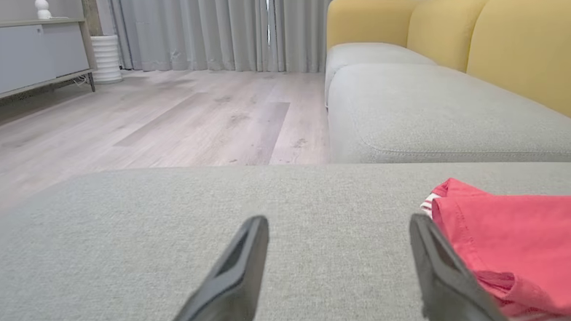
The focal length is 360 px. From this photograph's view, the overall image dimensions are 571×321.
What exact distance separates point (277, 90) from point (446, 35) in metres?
1.365

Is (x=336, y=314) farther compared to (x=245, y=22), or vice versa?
(x=245, y=22)

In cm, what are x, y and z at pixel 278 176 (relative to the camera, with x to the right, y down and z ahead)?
(-0.7, 1.9, 42.8)

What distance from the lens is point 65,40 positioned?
2579 mm

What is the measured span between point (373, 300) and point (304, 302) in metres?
0.046

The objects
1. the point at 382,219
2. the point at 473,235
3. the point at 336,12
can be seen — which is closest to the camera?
the point at 473,235

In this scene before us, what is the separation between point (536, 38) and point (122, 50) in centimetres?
373.3

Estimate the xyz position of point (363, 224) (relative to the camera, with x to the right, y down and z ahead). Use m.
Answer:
(0.068, 0.056, 0.305)

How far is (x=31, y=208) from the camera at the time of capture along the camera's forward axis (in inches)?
16.01

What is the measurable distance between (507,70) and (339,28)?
1748 millimetres

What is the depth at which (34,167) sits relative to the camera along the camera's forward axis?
1.525 meters

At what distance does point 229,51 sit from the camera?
3.743 meters

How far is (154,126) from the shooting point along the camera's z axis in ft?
6.554

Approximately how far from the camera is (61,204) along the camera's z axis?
40.1 cm

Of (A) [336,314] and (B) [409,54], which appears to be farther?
(B) [409,54]

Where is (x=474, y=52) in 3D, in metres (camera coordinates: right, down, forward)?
(0.809, -0.468, 1.472)

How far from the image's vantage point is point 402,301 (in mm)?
218

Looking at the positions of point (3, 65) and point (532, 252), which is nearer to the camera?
point (532, 252)

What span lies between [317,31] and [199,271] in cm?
358.6

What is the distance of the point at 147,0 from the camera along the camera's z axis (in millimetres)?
3665

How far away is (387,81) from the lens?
1092 mm

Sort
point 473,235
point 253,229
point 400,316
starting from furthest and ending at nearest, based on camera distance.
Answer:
point 473,235 → point 400,316 → point 253,229

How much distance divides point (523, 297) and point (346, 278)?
11.4 cm
